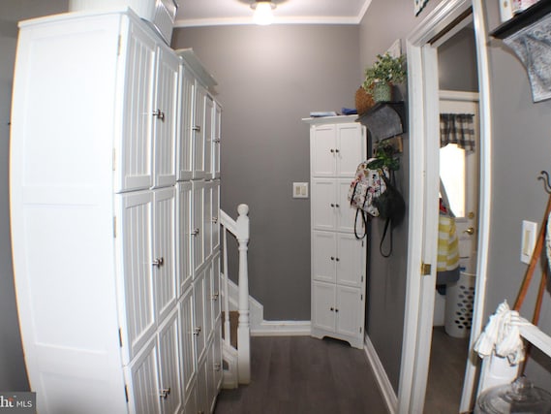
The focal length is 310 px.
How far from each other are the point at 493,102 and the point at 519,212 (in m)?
0.36

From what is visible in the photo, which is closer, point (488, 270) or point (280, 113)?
point (488, 270)

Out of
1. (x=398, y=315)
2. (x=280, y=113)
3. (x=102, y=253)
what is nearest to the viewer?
(x=102, y=253)

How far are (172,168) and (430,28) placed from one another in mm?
1352

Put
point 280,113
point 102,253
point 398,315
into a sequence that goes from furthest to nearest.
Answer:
point 280,113, point 398,315, point 102,253

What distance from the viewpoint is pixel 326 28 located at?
112 inches

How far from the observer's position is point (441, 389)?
7.06 feet

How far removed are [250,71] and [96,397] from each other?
2686 millimetres

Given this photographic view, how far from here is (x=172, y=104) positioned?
53.1 inches

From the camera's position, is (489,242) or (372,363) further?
(372,363)

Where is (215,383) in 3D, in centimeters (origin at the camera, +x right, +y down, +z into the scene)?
(-40, 118, 208)

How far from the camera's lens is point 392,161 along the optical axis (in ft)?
6.60

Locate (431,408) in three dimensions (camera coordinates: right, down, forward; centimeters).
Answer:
(100, 129, 198)

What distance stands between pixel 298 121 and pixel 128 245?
224cm

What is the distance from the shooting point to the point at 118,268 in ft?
3.16

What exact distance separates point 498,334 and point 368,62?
7.55 feet

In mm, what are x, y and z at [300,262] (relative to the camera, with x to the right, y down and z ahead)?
(246, 537, 3021)

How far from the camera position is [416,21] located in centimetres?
159

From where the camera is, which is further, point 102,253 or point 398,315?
point 398,315

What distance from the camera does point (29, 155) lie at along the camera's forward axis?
0.97 meters

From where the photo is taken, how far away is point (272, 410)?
6.76 feet

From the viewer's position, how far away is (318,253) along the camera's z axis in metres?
2.75

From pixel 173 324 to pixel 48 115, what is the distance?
0.94m
